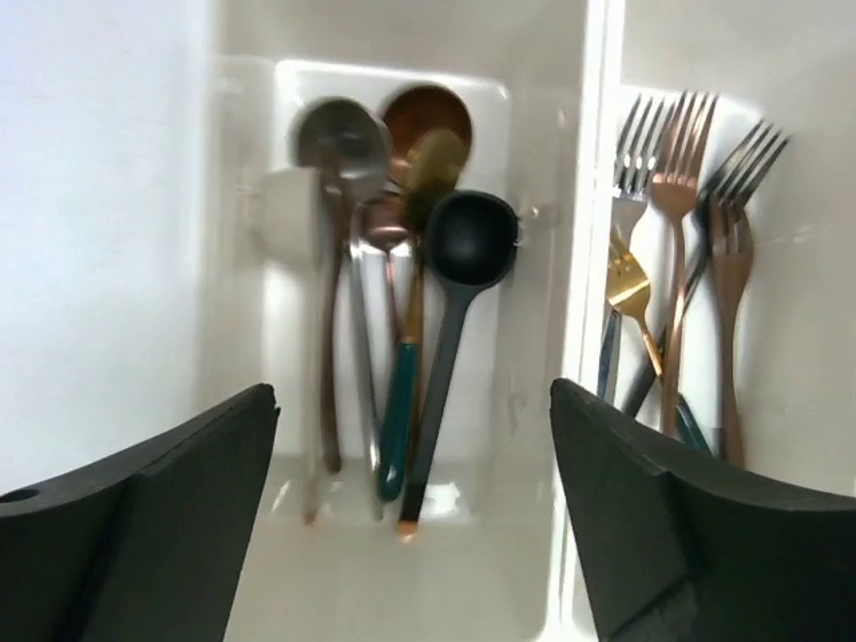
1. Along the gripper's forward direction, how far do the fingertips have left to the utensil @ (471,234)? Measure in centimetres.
11
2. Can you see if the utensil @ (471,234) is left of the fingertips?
no
